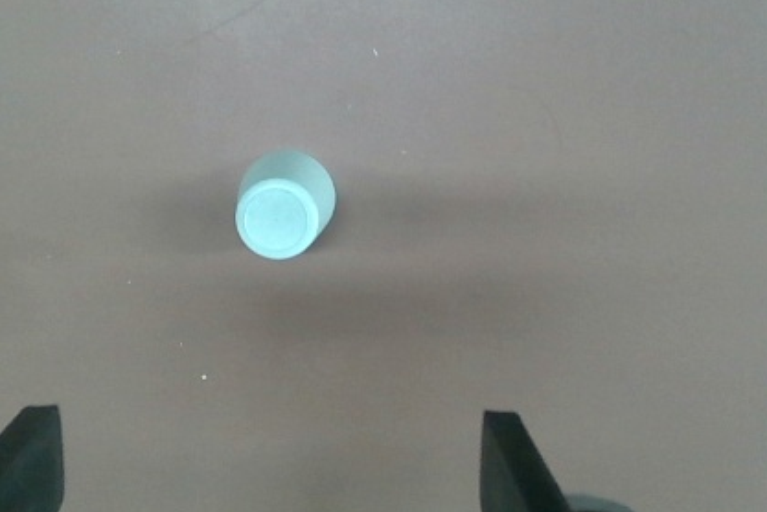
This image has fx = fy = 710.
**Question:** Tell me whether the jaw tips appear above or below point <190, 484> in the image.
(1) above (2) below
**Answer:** 1

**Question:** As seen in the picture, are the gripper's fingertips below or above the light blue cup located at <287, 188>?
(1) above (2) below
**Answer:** 2

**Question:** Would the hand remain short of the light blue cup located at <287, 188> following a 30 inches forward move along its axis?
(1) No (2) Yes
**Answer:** 1

